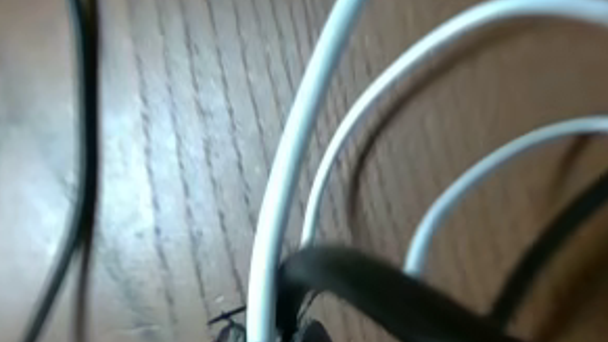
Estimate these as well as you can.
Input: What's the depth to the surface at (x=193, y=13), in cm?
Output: 18.4 cm
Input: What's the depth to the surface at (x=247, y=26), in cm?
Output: 18.0 cm
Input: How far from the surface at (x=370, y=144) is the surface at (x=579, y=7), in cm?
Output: 5.8 cm
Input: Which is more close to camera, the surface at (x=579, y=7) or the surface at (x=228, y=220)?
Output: the surface at (x=579, y=7)
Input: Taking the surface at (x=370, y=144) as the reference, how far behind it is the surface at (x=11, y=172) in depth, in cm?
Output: 3.2 cm
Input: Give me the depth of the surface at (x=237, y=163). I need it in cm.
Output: 18.3 cm
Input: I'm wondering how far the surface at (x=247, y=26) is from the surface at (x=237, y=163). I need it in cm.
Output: 3.7 cm
